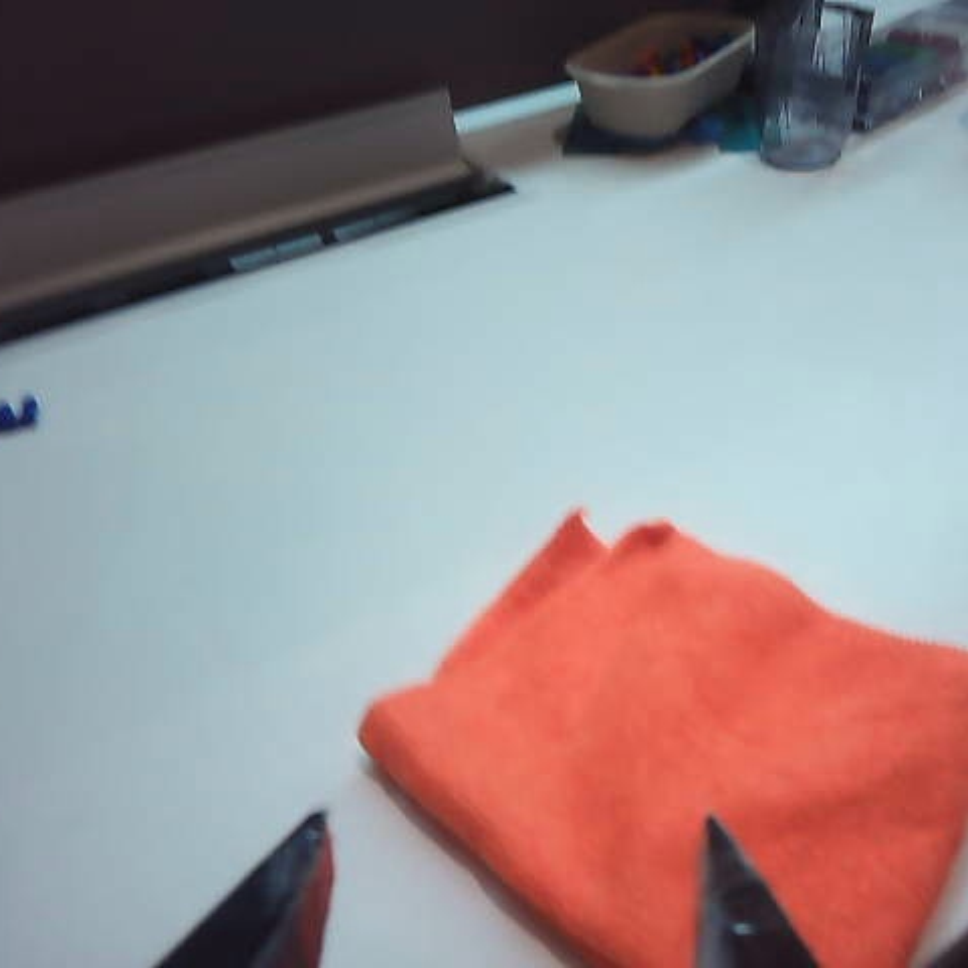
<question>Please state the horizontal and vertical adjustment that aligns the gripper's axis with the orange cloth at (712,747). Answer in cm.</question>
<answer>4.5 to the right, then 14.0 down</answer>
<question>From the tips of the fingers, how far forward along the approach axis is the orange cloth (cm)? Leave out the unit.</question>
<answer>15.6</answer>
